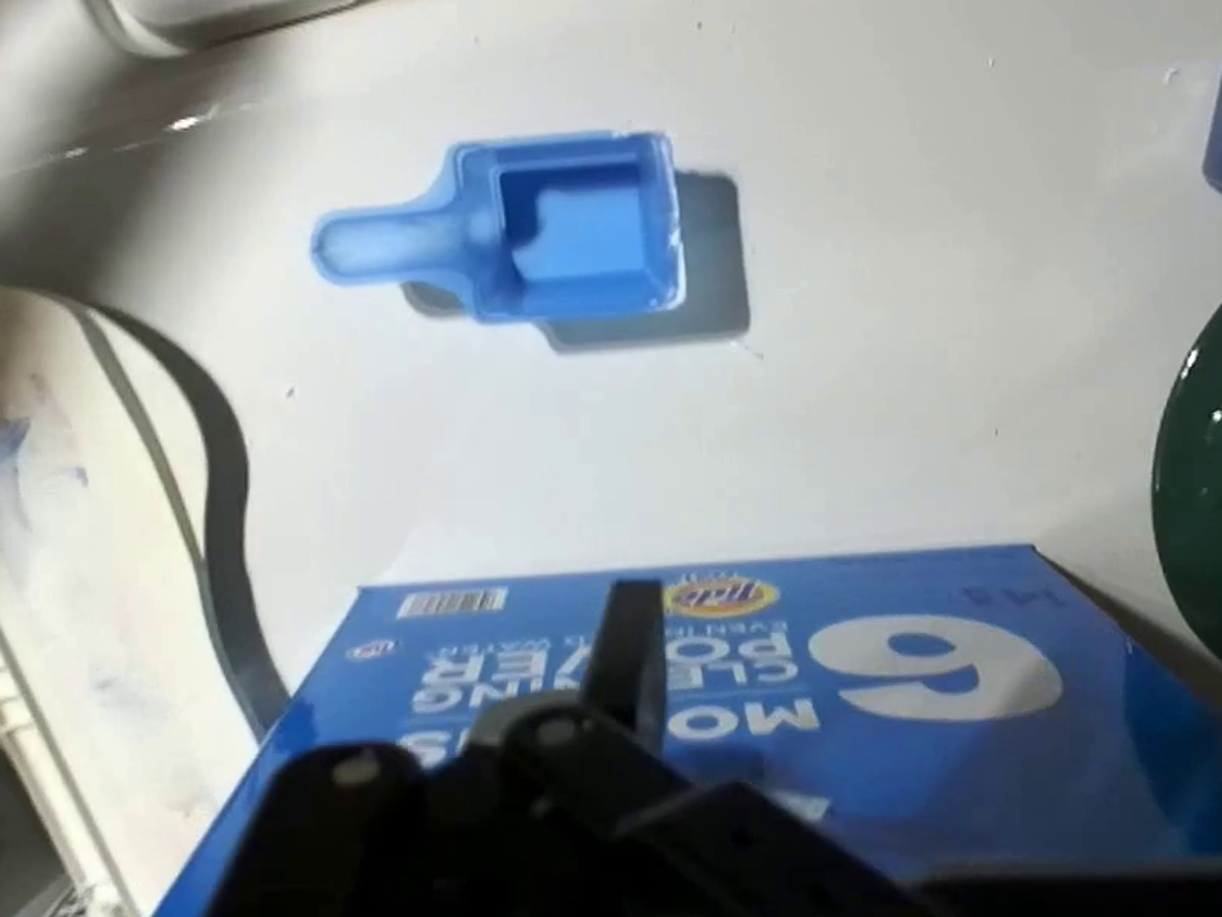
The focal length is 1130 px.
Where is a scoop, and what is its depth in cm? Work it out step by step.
Position in the image: (537, 232)
Opposite edges: (314, 241), (678, 220)
Span in pixels = sqrt((678 - 314)^2 + (241 - 220)^2) = 365 px
Physical span ≈ 12.6 cm
Distance = focal length * physical span / span in pixels = 1130 * 12.6 / 365 = 39.0 cm
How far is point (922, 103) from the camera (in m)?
0.443
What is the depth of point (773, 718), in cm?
33.1
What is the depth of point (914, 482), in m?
0.476
